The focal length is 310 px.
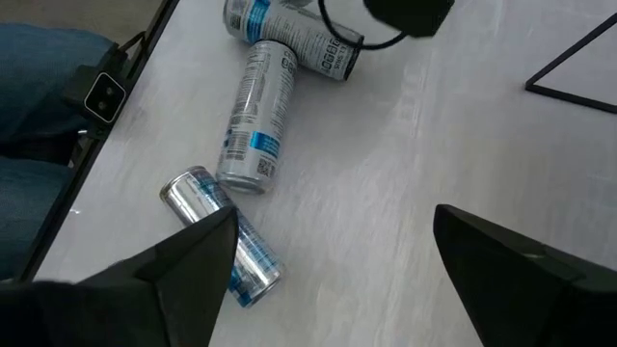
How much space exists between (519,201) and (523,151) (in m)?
0.06

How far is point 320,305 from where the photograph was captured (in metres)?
0.31

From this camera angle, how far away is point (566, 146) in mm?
366

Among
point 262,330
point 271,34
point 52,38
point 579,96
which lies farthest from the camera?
point 52,38

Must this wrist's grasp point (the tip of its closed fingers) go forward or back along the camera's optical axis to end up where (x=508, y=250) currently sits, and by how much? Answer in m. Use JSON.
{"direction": "back", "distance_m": 0.036}

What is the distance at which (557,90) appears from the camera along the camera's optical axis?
385 mm

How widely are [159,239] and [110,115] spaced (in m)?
0.15

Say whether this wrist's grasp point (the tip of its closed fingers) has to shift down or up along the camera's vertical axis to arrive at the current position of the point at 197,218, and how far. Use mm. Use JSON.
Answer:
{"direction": "down", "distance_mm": 23}

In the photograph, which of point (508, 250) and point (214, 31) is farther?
point (214, 31)

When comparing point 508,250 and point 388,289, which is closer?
point 508,250

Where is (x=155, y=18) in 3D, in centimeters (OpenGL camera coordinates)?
(-19.6, 19.8, -40.0)

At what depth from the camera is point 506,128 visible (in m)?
0.37

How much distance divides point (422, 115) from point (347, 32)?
13.1 cm

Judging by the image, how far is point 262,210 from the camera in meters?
0.34

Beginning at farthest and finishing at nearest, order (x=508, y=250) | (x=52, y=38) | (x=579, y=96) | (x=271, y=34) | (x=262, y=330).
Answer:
(x=52, y=38), (x=579, y=96), (x=271, y=34), (x=262, y=330), (x=508, y=250)

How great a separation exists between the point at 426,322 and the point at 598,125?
0.32 meters

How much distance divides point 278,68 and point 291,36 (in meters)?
0.06

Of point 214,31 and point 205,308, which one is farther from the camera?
point 214,31

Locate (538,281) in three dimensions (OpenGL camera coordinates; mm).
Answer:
(49, -23, -66)

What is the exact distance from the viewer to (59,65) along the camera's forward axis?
0.48m

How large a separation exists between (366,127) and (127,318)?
338mm

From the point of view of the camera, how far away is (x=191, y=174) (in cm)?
28.9

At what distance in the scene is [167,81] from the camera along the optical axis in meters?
0.38

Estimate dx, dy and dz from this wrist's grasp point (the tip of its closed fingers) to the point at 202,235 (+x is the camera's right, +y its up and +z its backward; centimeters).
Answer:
(-3.8, 0.2, 2.9)

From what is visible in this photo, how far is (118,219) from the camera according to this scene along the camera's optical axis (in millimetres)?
328

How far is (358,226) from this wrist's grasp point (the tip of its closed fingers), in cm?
23.2

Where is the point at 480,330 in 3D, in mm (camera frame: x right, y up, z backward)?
(47, -43, -85)
